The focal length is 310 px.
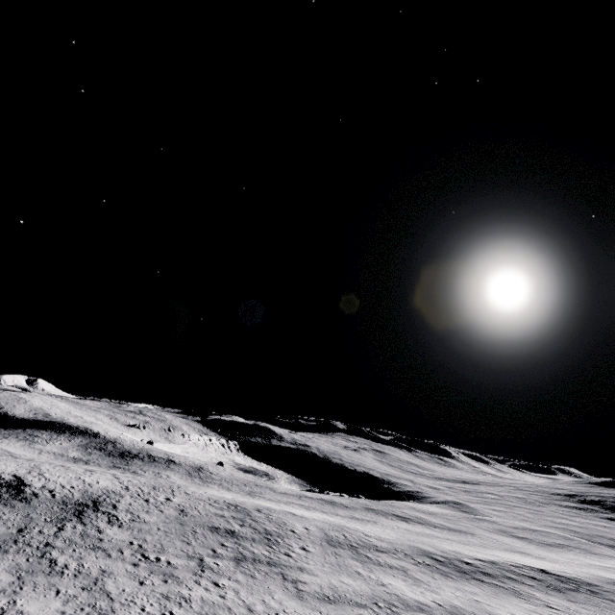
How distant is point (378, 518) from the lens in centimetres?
6650

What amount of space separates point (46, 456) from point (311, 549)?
233 feet

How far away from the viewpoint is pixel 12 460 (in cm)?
4388

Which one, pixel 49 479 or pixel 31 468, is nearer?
pixel 49 479

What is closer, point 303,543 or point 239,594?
point 239,594

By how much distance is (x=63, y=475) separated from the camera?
4106 cm

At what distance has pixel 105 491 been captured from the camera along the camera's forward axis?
3803 centimetres

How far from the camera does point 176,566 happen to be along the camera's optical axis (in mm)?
23469

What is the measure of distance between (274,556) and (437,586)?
15.2 m

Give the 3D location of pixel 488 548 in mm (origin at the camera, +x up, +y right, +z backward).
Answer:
(-40731, 30650, -52031)

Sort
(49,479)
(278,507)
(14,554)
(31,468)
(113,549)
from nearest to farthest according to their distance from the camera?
(14,554)
(113,549)
(49,479)
(31,468)
(278,507)

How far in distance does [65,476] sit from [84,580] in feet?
92.4

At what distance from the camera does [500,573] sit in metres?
34.2

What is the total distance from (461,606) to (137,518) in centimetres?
3104

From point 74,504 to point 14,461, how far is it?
19558 millimetres

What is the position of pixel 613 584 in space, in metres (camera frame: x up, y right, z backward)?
(-31.86, 35.18, -35.34)

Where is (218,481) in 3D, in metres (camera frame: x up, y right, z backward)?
(-44.31, -22.58, -78.12)

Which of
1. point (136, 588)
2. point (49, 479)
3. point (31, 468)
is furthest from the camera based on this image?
point (31, 468)

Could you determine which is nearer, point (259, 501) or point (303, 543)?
point (303, 543)

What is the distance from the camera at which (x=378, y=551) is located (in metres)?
35.4

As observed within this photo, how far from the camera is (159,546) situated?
2673 centimetres

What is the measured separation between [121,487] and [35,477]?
9.74 metres

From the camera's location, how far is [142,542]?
26.9m
